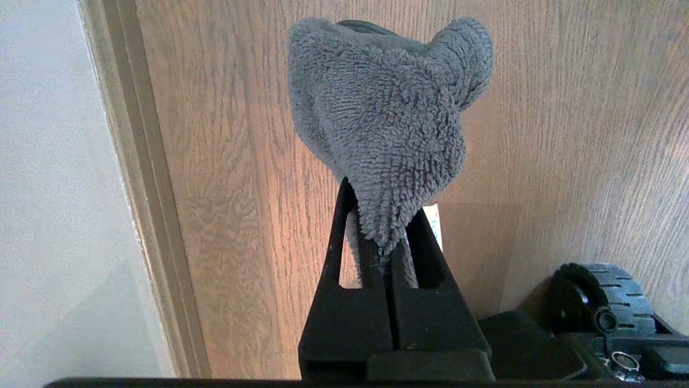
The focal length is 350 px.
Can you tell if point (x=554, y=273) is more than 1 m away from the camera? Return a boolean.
false

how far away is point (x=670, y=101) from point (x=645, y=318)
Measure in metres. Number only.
0.272

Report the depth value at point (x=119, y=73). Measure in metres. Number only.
0.392

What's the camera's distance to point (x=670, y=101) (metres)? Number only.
0.437

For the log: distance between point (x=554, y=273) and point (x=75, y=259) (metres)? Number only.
0.632

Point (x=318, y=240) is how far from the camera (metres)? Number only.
0.519

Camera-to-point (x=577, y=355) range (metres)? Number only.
0.352

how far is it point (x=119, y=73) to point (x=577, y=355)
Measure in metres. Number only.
0.578

